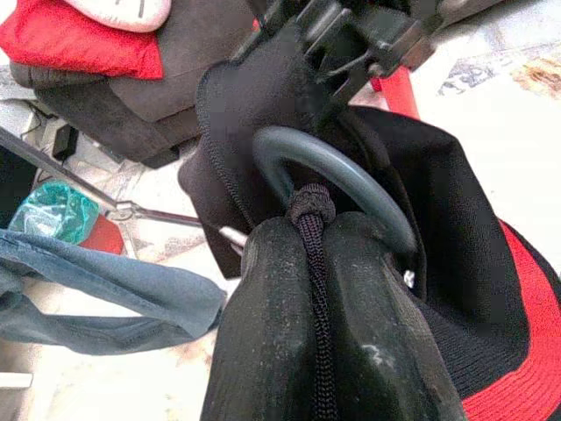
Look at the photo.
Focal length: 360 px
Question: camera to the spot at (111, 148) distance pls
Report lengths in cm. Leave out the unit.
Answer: 110.0

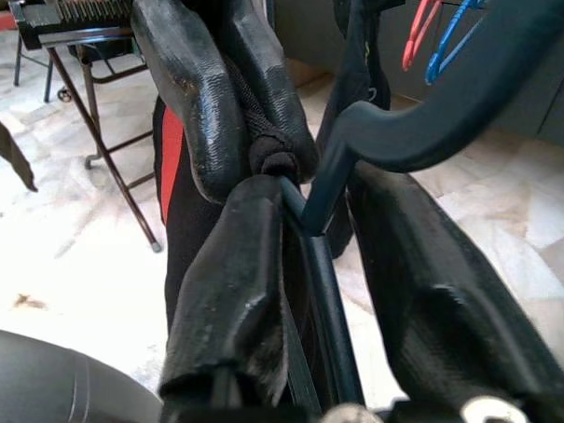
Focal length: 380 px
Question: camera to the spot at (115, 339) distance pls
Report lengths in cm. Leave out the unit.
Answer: 87.5

